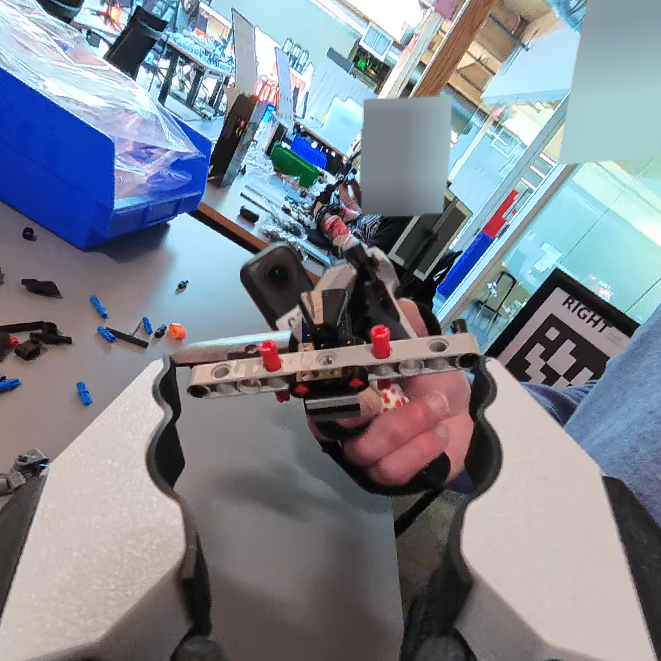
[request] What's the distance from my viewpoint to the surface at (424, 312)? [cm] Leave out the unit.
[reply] 26.8
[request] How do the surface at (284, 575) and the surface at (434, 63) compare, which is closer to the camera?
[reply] surface at (284, 575)
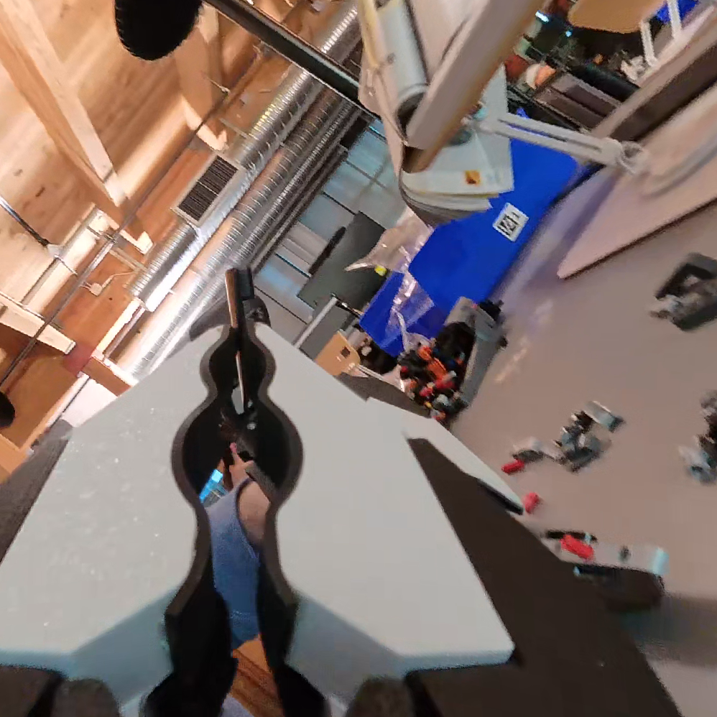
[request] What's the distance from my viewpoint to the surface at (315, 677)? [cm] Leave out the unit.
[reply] 7.3
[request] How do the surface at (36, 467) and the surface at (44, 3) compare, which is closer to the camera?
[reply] surface at (36, 467)
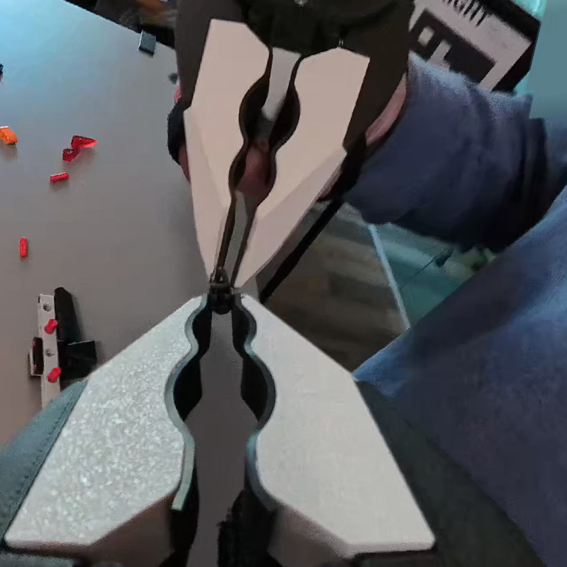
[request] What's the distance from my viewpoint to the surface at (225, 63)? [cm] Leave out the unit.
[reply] 17.3
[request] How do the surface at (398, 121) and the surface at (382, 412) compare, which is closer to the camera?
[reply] surface at (382, 412)
